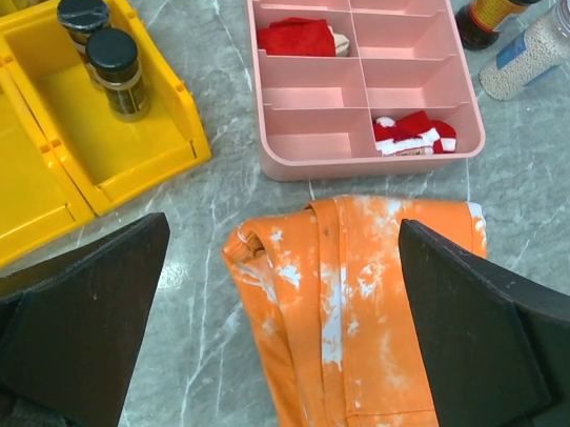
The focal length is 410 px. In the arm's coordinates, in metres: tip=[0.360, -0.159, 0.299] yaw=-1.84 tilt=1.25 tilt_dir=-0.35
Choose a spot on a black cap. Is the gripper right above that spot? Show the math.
Black cap: at (82, 11)
Spot straight below the gripper: (227, 291)
Offset right in the picture ≈ -0.145 m
Offset up in the picture ≈ 0.213 m
Picture right, in the arm's axes = (cos(yaw), sin(yaw)) = (cos(-1.84), sin(-1.84)) = (-0.266, -0.964)
Picture up, in the arm's axes = (-sin(yaw), cos(yaw)) = (0.964, -0.266)
Move = offset right × picture right + offset up × picture up = -0.145 × (-0.266, -0.964) + 0.213 × (0.964, -0.266) = (0.244, 0.083) m
New position = tip + move = (0.360, -0.159) + (0.244, 0.083) = (0.604, -0.076) m
Length of the move = √(0.244² + 0.083²) = 0.258 m
Lined up (within 0.02 m)? 0.258 ≥ 0.02, so no
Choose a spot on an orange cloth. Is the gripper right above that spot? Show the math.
Orange cloth: at (316, 271)
Spot straight below the gripper: (227, 291)
Offset right in the picture ≈ 0.078 m
Offset up in the picture ≈ 0.017 m
Picture right, in the arm's axes = (cos(yaw), sin(yaw)) = (cos(-1.84), sin(-1.84)) = (-0.266, -0.964)
Picture up, in the arm's axes = (-sin(yaw), cos(yaw)) = (0.964, -0.266)
Move = offset right × picture right + offset up × picture up = 0.078 × (-0.266, -0.964) + 0.017 × (0.964, -0.266) = (-0.004, -0.080) m
New position = tip + move = (0.360, -0.159) + (-0.004, -0.080) = (0.356, -0.239) m
Length of the move = √((-0.004)² + (-0.080)²) = 0.080 m
Lined up (within 0.02 m)? 0.080 ≥ 0.02, so no
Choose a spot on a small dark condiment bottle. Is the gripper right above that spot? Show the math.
Small dark condiment bottle: at (109, 47)
Spot straight below the gripper: (227, 291)
Offset right in the picture ≈ -0.119 m
Offset up in the picture ≈ 0.182 m
Picture right, in the arm's axes = (cos(yaw), sin(yaw)) = (cos(-1.84), sin(-1.84)) = (-0.266, -0.964)
Picture up, in the arm's axes = (-sin(yaw), cos(yaw)) = (0.964, -0.266)
Move = offset right × picture right + offset up × picture up = -0.119 × (-0.266, -0.964) + 0.182 × (0.964, -0.266) = (0.207, 0.066) m
New position = tip + move = (0.360, -0.159) + (0.207, 0.066) = (0.567, -0.093) m
Length of the move = √(0.207² + 0.066²) = 0.217 m
Lined up (within 0.02 m)? 0.217 ≥ 0.02, so no
